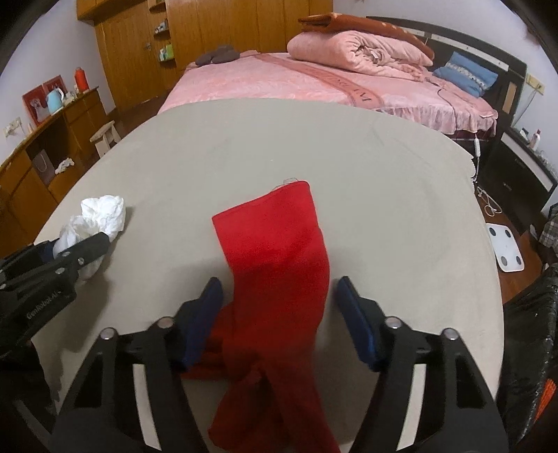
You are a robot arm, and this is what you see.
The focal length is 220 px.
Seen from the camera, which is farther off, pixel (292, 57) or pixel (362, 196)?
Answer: Pixel (292, 57)
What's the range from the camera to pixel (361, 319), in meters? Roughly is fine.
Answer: 0.08 metres
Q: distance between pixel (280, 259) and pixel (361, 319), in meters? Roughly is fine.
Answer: 0.06 metres
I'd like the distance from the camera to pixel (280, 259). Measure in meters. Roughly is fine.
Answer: 0.13 metres
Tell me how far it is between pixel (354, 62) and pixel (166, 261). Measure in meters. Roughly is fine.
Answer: 1.02 metres
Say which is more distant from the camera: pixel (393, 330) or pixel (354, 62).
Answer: Pixel (354, 62)
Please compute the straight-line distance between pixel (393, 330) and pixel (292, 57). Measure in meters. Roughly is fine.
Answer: 1.53 metres
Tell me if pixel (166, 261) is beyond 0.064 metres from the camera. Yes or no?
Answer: Yes
